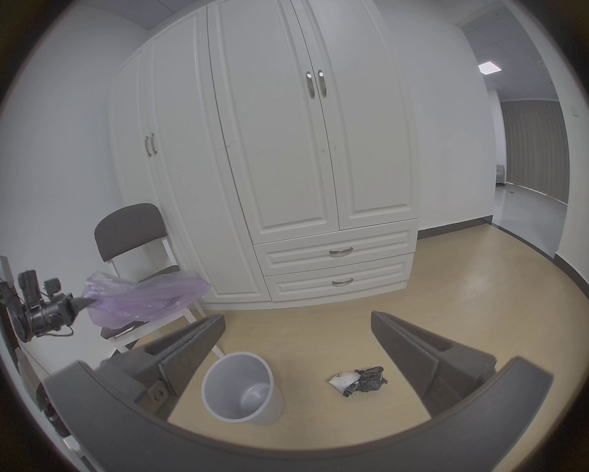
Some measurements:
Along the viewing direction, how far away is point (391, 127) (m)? About 0.498m.
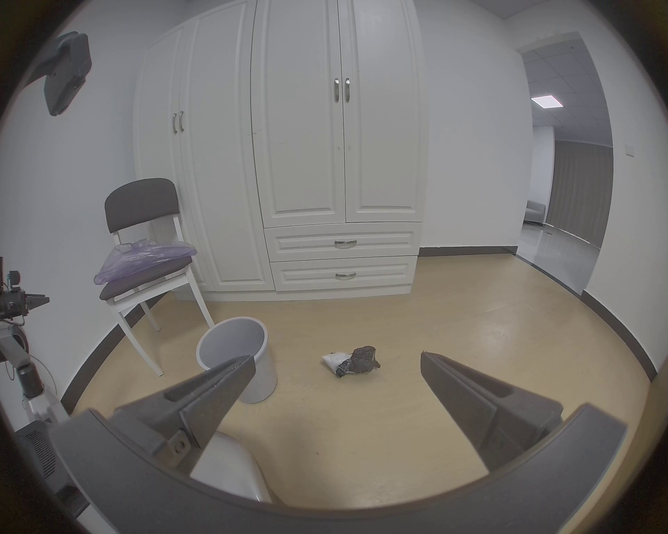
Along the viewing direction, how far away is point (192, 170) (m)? About 0.674m.
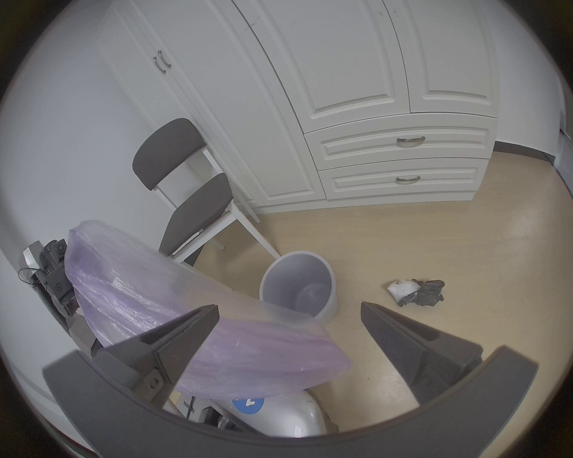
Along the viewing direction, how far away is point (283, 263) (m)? About 0.506m.
